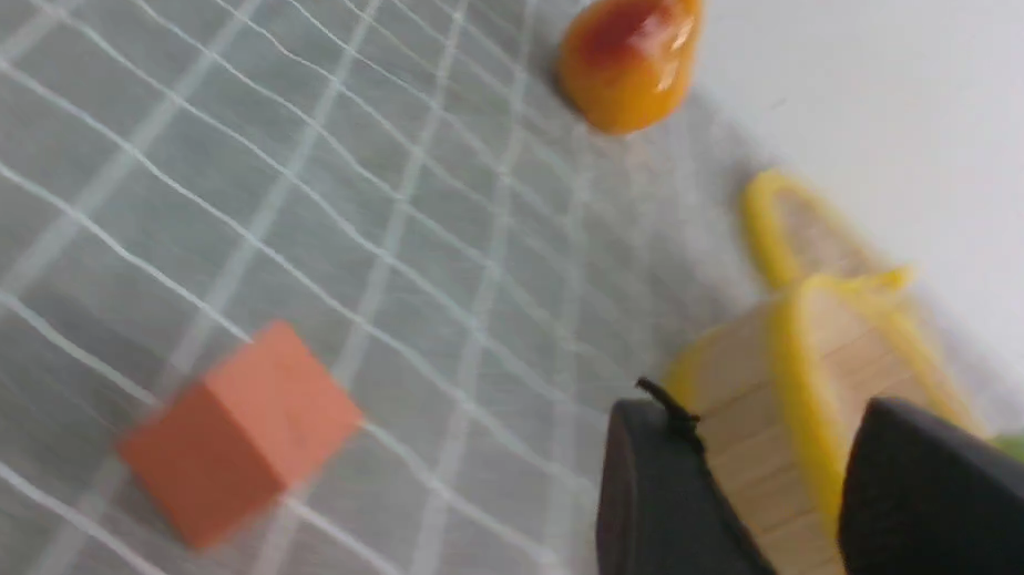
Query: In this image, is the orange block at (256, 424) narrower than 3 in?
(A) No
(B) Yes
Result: (B)
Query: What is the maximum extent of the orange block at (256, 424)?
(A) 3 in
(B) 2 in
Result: (B)
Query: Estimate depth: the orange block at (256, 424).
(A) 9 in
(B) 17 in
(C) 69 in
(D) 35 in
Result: (A)
